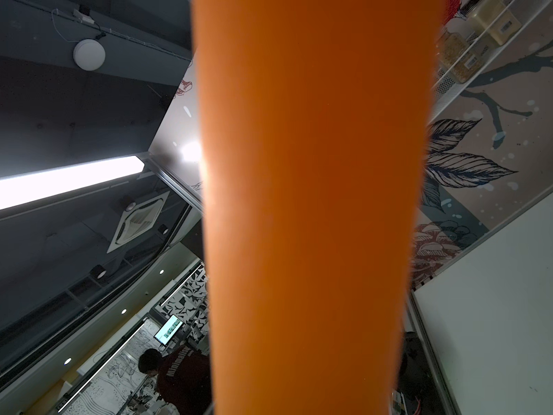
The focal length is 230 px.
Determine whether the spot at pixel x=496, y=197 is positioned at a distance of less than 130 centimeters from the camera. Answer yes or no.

Yes.

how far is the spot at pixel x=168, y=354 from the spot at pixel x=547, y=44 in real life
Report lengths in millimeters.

867

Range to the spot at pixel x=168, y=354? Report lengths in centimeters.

9.0

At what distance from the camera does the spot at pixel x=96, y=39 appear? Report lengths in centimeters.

190.5

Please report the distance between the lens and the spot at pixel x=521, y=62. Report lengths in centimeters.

51.8

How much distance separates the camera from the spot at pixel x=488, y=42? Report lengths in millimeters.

446

